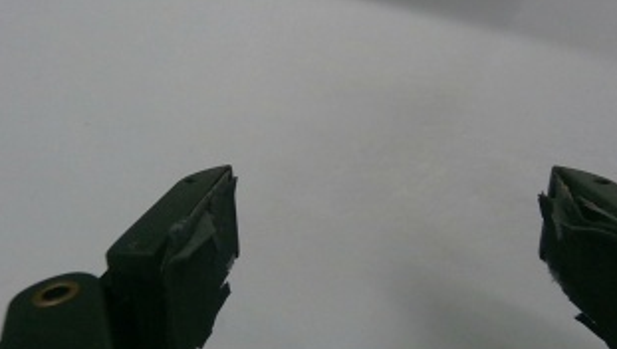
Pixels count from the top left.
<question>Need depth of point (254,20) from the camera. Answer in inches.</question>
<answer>Its depth is about 9.0 in.</answer>
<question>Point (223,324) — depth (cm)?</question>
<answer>It's about 15.0 cm away.</answer>
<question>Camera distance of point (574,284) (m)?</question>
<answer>Approximately 0.079 m.</answer>
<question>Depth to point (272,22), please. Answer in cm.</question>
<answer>Approximately 22.6 cm.</answer>
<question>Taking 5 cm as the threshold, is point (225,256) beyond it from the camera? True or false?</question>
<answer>True.</answer>
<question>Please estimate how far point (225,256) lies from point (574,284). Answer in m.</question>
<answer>My estimate is 0.070 m.</answer>
